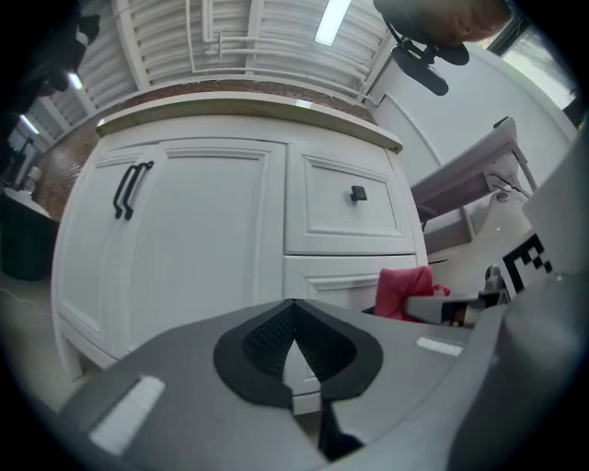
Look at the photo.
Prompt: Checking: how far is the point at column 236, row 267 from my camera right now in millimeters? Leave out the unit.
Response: 177

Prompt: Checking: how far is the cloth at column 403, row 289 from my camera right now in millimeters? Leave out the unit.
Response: 144

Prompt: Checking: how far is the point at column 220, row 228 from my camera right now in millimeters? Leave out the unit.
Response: 187

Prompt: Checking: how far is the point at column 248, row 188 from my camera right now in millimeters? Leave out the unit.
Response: 212

